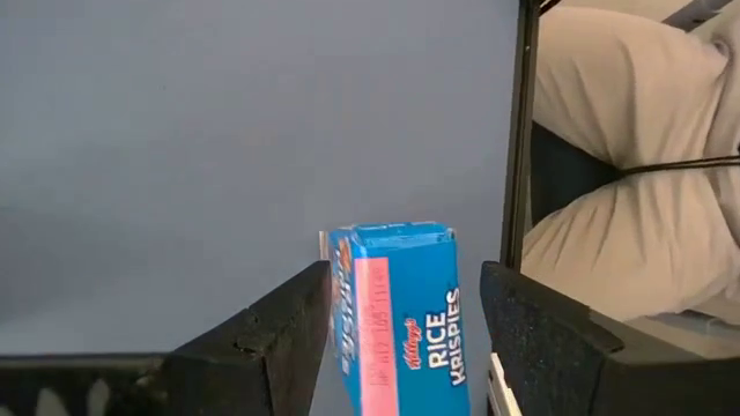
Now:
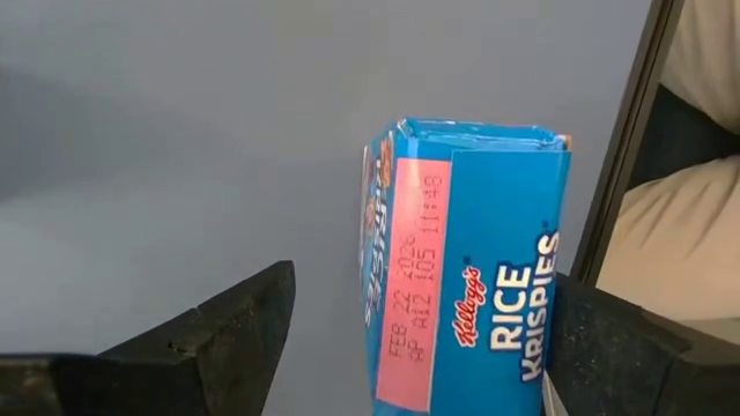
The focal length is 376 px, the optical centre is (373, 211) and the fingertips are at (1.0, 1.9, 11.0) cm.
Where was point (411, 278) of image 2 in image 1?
[374, 331]
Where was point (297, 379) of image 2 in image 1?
out of view
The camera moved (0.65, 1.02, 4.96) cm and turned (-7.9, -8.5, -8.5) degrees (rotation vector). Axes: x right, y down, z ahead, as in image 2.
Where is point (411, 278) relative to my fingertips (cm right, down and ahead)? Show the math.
Same point in image 1: (374, 331)
Lens distortion: small
With the camera's turn undone = (374, 331) rotated by (7.9, 8.5, 8.5) degrees = (415, 280)
Parallax in x = 415 - 411 = 4 px, too small to triangulate
Depth ~ 8.0 cm
Right of the camera = (x - centre x) * depth / focal length = (411 - 373) * 8.0 / 376 = 0.8 cm
Down from the camera = (y - centre y) * depth / focal length = (278 - 211) * 8.0 / 376 = 1.4 cm
From the fingertips = (right, down, depth) - fingertips = (0.8, 1.4, 8.0) - (1.0, 1.9, 11.0) = (-0.2, -0.5, -3.0) cm
Would closing now pinch that exact spot? maybe
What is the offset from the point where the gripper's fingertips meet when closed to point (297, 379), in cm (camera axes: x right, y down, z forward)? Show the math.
Same point in image 1: out of view, so can't triangulate
Depth ~ 22.6 cm
Right of the camera = (x - centre x) * depth / focal length = (297 - 373) * 22.6 / 376 = -4.6 cm
Down from the camera = (y - centre y) * depth / focal length = (379 - 211) * 22.6 / 376 = 10.1 cm
From the fingertips = (right, down, depth) - fingertips = (-4.6, 10.1, 22.6) - (1.0, 1.9, 11.0) = (-5.6, 8.2, 11.6) cm
Would closing now pinch that exact spot? no
